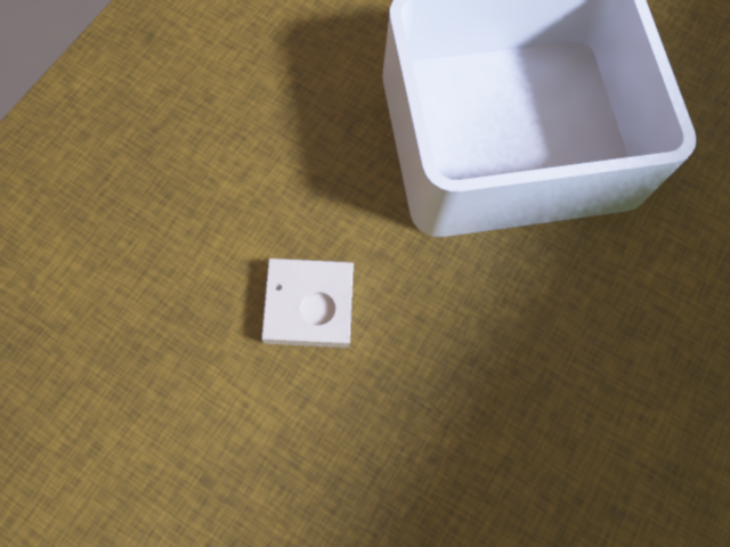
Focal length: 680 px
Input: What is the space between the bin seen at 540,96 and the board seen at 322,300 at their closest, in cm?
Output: 6.0 centimetres
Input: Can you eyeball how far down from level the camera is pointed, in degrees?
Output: 70°
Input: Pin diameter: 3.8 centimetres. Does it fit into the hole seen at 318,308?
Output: No
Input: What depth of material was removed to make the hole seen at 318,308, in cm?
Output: 0.7 centimetres
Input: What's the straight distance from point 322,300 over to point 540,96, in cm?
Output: 24.9 centimetres
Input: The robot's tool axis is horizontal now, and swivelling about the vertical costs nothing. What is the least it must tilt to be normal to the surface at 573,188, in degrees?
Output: 0°
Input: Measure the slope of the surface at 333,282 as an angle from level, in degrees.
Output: 0°
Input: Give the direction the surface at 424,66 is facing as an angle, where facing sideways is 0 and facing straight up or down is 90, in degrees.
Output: 89°
